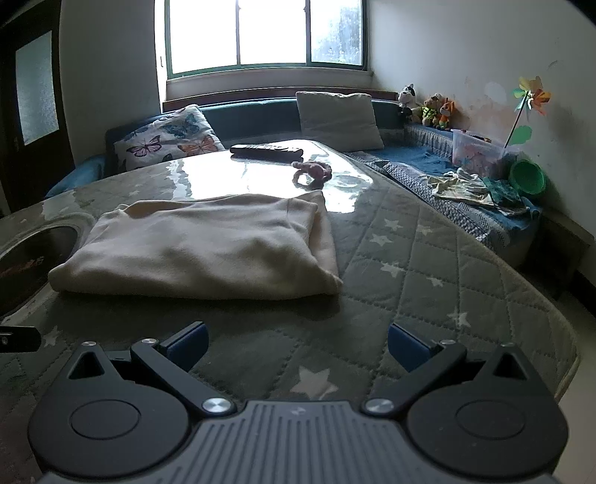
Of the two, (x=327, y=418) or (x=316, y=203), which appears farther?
(x=316, y=203)

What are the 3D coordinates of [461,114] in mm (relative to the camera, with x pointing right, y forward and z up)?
(1214, 1598, 1087)

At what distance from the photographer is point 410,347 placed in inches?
4.09

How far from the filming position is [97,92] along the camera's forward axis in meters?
1.317

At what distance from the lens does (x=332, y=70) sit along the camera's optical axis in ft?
7.621

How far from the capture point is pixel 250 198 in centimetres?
30.5

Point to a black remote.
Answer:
(266, 150)

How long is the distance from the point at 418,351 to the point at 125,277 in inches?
8.58

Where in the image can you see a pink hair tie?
(313, 173)

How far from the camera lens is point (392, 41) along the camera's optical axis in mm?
1936

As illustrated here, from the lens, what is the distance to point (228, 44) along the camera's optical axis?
78.63 inches

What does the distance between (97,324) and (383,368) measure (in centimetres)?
22.5

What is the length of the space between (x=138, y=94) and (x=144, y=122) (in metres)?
0.275

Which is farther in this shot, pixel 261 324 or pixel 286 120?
pixel 286 120

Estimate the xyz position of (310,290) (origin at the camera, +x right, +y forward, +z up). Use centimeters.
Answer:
(0.9, 20.1, -2.3)

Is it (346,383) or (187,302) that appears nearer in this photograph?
(346,383)

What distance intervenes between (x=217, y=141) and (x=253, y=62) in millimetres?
1365

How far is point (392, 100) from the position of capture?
2.222 meters

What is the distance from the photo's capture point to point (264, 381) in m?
0.154
